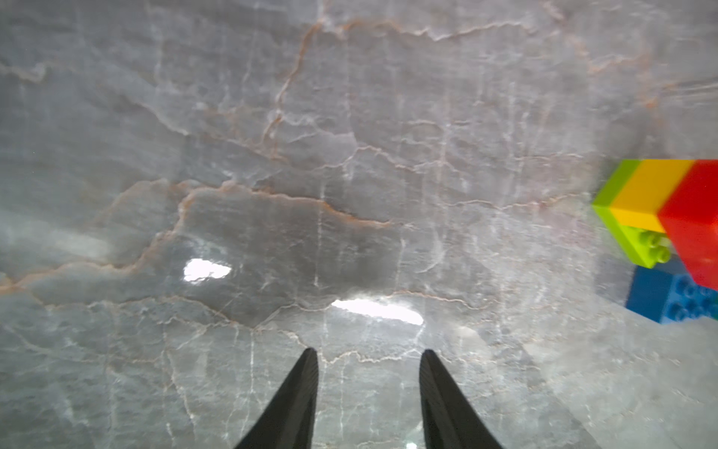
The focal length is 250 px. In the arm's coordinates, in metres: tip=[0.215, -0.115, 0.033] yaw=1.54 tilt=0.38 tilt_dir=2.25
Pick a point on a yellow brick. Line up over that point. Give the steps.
Yellow brick: pixel (656, 178)
Where the gripper would land: (348, 321)
Offset right in the picture ≈ 0.159 m
Offset up in the picture ≈ 0.062 m
Picture right, in the arm's axes = (cos(yaw), sin(yaw)) = (cos(1.54), sin(1.54)) = (0.031, 1.000)
Picture up, in the arm's axes = (-sin(yaw), cos(yaw)) = (-1.000, 0.031)
Move = offset right * picture right + offset up * picture up = 0.159 * (0.031, 1.000) + 0.062 * (-1.000, 0.031) = (-0.057, 0.161) m
Target = tip + move = (0.215, -0.115) + (-0.057, 0.161) = (0.158, 0.046) m
Length of the move = sqrt((-0.057)^2 + 0.161^2) = 0.171 m
Lined up already (within 0.02 m)? 0.171 >= 0.02, so no
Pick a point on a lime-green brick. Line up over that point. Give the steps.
Lime-green brick: pixel (639, 242)
Where the gripper would land: (348, 321)
Offset right in the picture ≈ 0.175 m
Offset up in the picture ≈ 0.025 m
Picture right, in the arm's axes = (cos(yaw), sin(yaw)) = (cos(1.54), sin(1.54)) = (0.031, 1.000)
Picture up, in the arm's axes = (-sin(yaw), cos(yaw)) = (-1.000, 0.031)
Move = offset right * picture right + offset up * picture up = 0.175 * (0.031, 1.000) + 0.025 * (-1.000, 0.031) = (-0.020, 0.176) m
Target = tip + move = (0.215, -0.115) + (-0.020, 0.176) = (0.195, 0.061) m
Length of the move = sqrt((-0.020)^2 + 0.176^2) = 0.177 m
Lined up already (within 0.02 m)? 0.177 >= 0.02, so no
